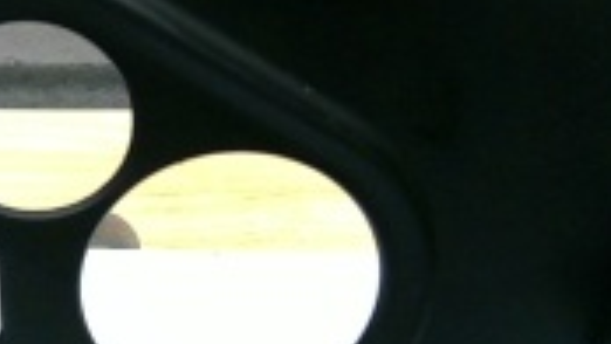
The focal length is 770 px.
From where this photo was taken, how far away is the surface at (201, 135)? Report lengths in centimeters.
7.3
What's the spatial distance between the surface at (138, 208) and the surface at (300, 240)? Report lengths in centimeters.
6.2
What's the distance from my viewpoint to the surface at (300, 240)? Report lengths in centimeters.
28.3
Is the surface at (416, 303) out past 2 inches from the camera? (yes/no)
Yes.
